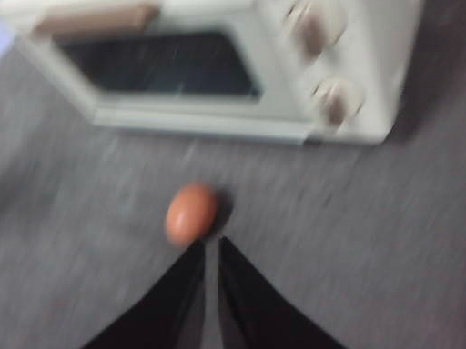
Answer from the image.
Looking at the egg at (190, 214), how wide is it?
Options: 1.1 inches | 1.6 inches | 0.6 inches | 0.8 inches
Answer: 1.6 inches
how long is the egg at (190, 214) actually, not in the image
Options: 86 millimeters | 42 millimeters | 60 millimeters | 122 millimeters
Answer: 60 millimeters
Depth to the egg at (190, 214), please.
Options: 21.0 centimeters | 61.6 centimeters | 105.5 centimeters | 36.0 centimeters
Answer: 36.0 centimeters
